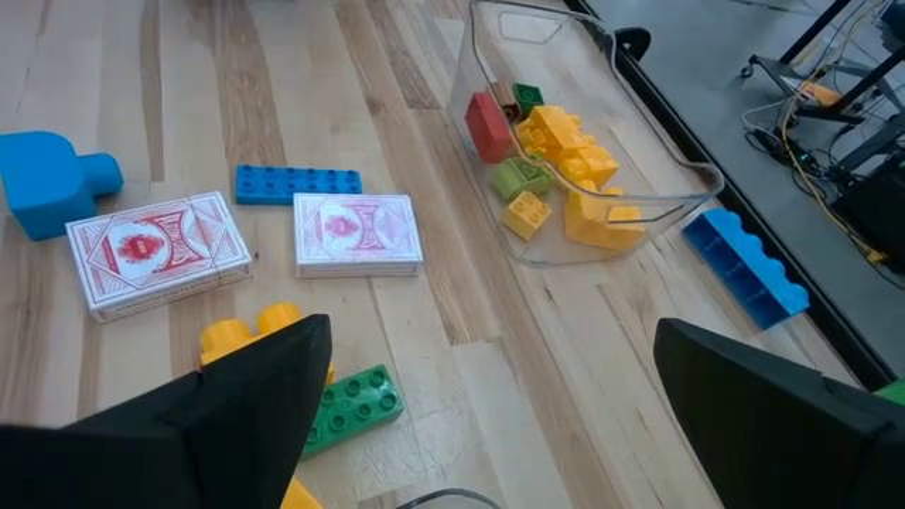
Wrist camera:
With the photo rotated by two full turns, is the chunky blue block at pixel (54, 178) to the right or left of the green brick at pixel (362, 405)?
left
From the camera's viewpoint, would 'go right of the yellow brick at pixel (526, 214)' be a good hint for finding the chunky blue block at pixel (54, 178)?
no
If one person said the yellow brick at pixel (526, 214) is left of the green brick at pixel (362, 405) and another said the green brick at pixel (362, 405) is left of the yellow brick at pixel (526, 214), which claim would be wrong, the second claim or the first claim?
the first claim
